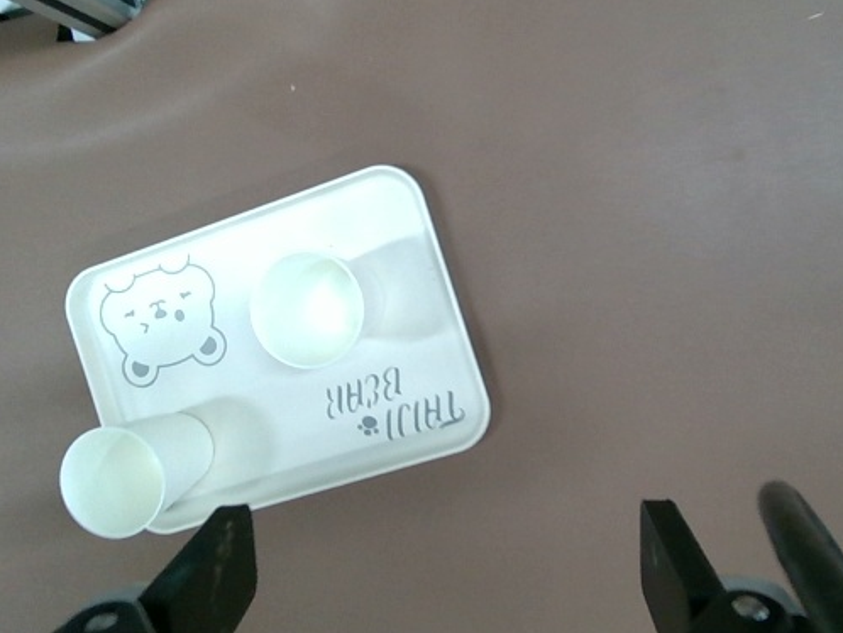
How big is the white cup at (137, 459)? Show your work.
Actual span ≈ 10.3 cm
Opposite edges: (73, 517), (188, 415)
Span in the image = √((188 − 73)² + (517 − 415)²) = 154 px
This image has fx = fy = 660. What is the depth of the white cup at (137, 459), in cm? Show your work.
Depth = focal length × actual span / span in the image = 660 × 10.3 / 154 = 44.1 cm
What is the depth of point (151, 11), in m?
0.512
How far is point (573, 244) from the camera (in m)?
0.479
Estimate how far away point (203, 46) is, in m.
0.511
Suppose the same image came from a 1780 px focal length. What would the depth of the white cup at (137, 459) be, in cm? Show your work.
Depth = focal length × actual span / span in the image = 1780 × 10.3 / 154 = 119.1 cm
